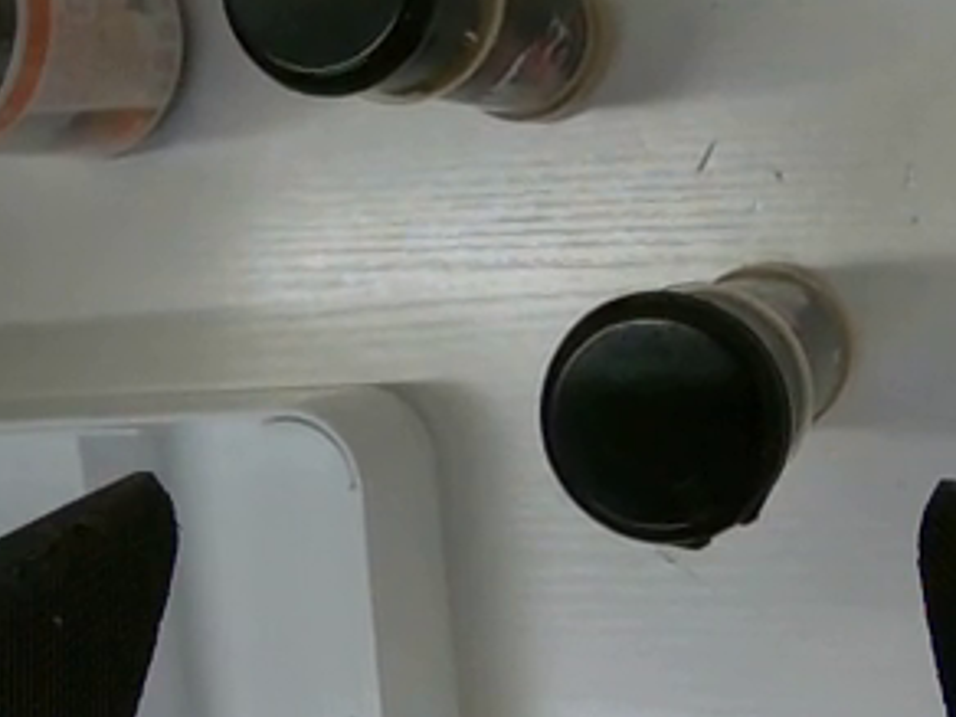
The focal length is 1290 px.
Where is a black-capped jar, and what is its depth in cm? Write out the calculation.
Location: (682, 394)
Edge pixels: (674, 288), (729, 527)
Size in the image = sqrt((729 - 674)**2 + (527 - 288)**2) = 245 px
True size ~ 3.8 cm
Depth = focal length * true size / size in the image = 1290 * 3.8 / 245 = 20.0 cm
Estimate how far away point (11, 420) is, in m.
0.352
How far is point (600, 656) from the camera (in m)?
0.321
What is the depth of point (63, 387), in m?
0.364
